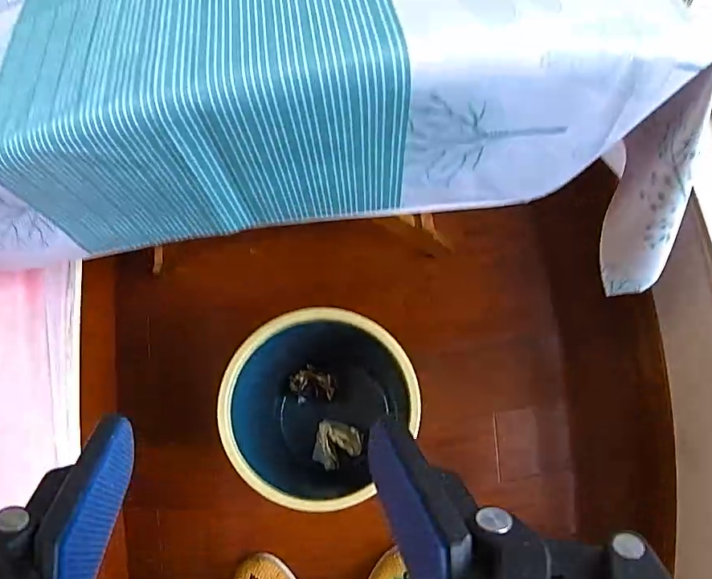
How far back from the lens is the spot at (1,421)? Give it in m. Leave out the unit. 0.369
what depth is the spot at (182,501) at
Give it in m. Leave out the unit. 0.759
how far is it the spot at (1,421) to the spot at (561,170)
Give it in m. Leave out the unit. 0.521
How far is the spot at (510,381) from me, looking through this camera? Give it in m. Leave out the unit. 0.800
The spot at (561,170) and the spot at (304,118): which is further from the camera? spot at (561,170)
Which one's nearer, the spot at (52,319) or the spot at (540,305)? spot at (52,319)
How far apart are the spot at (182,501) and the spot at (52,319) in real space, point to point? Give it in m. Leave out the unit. 0.436
